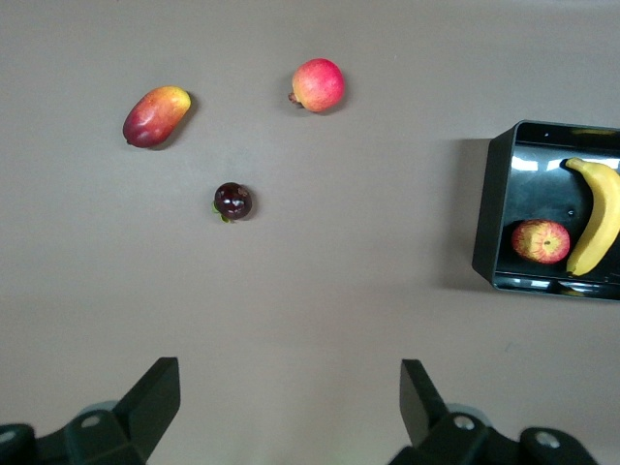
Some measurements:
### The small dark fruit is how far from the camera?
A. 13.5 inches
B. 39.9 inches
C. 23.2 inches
C

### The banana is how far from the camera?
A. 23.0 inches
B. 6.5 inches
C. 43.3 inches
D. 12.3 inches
A

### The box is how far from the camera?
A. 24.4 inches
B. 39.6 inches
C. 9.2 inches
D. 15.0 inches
A

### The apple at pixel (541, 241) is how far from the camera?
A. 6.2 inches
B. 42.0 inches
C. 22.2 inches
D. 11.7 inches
C

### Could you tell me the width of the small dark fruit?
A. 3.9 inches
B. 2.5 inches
B

